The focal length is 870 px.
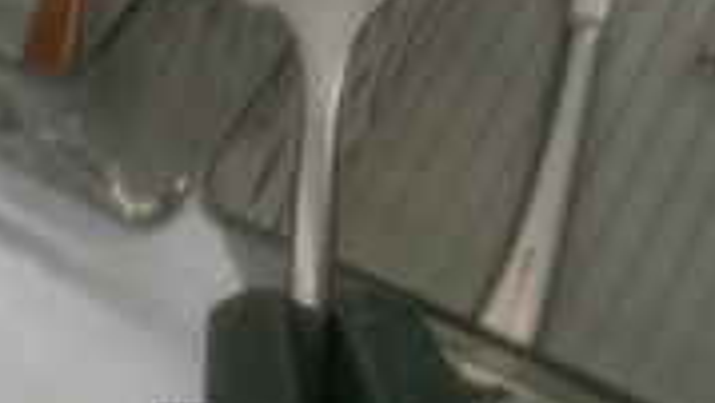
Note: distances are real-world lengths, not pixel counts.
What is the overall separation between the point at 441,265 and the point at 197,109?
0.252ft

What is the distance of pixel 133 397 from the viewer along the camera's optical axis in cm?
22.3

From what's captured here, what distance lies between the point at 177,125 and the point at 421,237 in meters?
0.072

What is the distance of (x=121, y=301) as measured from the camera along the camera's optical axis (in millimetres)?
236

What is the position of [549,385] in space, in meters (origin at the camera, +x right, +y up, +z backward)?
(0.033, -0.032, -0.154)

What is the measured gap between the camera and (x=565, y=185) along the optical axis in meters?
0.247

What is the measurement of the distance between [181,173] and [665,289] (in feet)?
0.427

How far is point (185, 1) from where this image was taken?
201mm

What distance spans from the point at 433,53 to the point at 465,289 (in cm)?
7.4

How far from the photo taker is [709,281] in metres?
0.235

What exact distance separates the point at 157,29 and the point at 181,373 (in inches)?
3.54

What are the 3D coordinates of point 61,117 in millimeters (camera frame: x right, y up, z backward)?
(-66, 19, -189)

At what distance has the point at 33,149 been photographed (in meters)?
0.226

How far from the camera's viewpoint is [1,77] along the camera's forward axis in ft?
0.602

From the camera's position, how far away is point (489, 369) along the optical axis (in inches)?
6.24

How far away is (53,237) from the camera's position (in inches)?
9.65

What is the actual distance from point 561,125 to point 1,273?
164mm

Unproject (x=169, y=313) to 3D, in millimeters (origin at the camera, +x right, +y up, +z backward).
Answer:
(-52, -31, -234)
